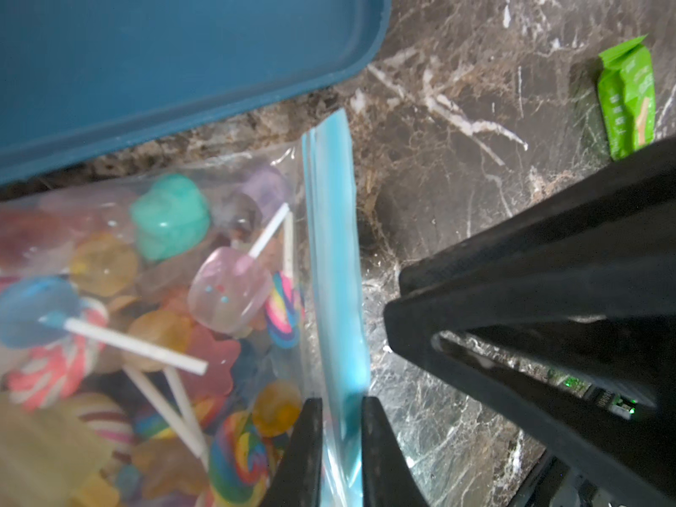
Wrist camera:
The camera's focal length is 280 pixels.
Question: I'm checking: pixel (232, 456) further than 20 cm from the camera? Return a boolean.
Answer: False

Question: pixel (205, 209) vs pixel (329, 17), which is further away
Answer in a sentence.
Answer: Looking at pixel (205, 209) and pixel (329, 17), the one further back is pixel (329, 17).

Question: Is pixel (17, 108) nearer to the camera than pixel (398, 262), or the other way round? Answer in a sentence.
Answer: Of the two, pixel (398, 262) and pixel (17, 108), the one nearest the camera is pixel (17, 108).

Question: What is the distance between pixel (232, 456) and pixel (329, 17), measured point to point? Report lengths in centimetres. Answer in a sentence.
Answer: The distance of pixel (232, 456) from pixel (329, 17) is about 14.2 cm.

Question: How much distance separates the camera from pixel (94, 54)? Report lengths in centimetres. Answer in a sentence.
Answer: Pixel (94, 54) sits 7.9 cm from the camera.

